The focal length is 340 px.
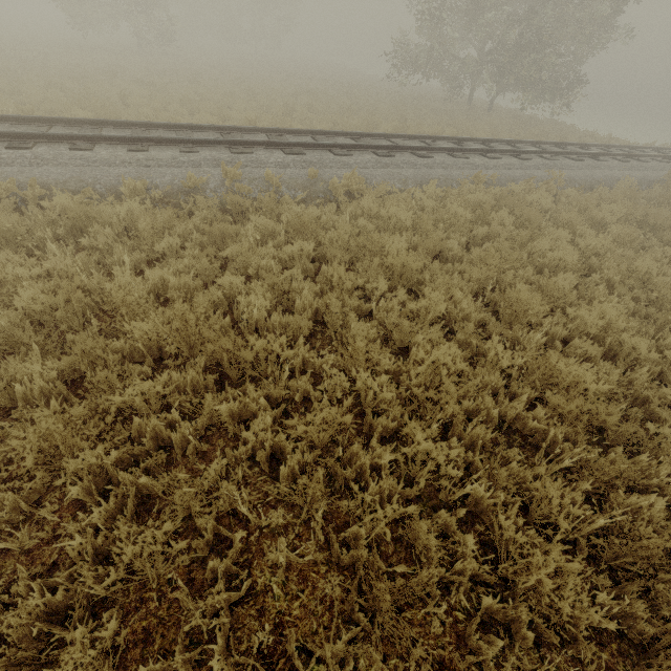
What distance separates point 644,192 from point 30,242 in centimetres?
1655

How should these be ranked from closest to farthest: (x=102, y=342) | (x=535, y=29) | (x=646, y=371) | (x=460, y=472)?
(x=460, y=472), (x=102, y=342), (x=646, y=371), (x=535, y=29)

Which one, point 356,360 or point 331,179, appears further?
point 331,179

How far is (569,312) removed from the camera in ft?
16.7

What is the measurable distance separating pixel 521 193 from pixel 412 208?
4.22 meters

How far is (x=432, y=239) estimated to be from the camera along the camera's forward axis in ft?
19.6

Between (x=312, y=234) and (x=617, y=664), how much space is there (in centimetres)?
600

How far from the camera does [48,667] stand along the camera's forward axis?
208 centimetres

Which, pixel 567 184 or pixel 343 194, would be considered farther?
pixel 567 184

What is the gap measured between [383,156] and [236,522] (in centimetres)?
995

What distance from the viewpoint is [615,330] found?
4762 millimetres

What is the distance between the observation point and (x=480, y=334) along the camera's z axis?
509 cm

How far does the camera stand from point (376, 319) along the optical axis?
4695 millimetres

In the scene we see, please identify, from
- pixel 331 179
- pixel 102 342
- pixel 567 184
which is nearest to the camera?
pixel 102 342

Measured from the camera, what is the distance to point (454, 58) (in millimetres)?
22406

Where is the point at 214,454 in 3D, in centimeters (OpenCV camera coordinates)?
(-116, 114, 322)

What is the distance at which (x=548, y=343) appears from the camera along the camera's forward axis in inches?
200

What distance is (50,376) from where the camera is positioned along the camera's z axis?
3.33m

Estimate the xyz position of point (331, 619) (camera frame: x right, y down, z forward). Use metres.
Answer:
(-0.03, 2.03, 2.40)

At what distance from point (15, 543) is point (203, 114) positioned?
13766 millimetres

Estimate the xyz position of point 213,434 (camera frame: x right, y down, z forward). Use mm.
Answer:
(-1229, 997, 3375)

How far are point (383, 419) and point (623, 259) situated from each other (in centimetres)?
661

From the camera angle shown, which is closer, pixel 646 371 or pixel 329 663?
pixel 329 663
